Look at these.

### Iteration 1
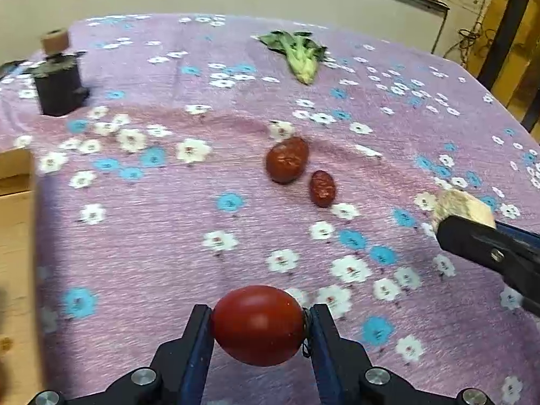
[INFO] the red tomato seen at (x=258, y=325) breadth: 33mm.

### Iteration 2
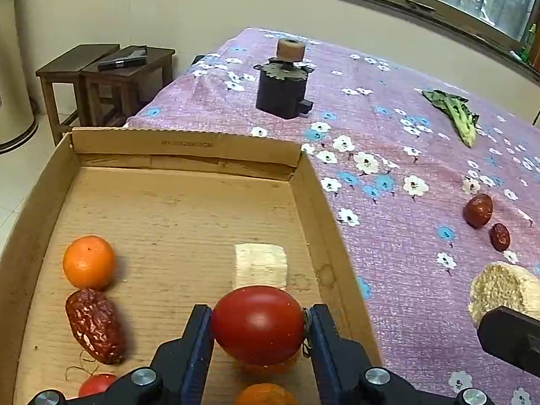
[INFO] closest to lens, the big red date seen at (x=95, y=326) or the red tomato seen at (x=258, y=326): The red tomato.
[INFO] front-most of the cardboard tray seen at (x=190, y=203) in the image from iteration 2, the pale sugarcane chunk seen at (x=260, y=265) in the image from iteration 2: The pale sugarcane chunk.
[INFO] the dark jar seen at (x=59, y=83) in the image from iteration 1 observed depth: 278mm.
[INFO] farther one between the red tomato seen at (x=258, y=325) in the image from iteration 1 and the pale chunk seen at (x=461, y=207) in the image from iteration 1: The pale chunk.
